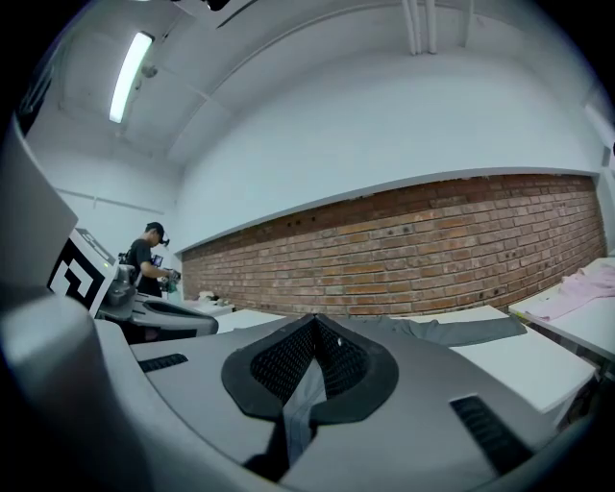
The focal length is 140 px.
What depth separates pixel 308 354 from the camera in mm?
95

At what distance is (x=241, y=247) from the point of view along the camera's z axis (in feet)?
4.060

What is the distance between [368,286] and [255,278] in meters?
0.871

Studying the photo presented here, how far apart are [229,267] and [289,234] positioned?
779mm

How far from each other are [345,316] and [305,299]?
0.920ft

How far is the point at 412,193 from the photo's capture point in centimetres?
70.0

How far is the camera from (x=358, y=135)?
0.714 meters

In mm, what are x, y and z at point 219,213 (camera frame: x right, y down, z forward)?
(-917, -308, 1225)

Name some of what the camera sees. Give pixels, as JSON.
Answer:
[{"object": "person", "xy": [146, 257]}]

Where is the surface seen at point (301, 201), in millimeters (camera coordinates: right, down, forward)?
(-84, -265, 836)

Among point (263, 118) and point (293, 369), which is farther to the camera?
point (263, 118)

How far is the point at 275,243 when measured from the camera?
106.8 centimetres

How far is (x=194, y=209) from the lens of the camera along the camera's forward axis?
60.91 inches

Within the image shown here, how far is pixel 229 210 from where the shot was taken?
1156 millimetres

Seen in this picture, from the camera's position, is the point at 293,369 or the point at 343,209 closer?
the point at 293,369

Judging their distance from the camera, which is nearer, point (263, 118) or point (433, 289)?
point (433, 289)

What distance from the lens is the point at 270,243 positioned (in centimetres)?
108.8

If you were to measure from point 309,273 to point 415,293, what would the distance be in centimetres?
62.4
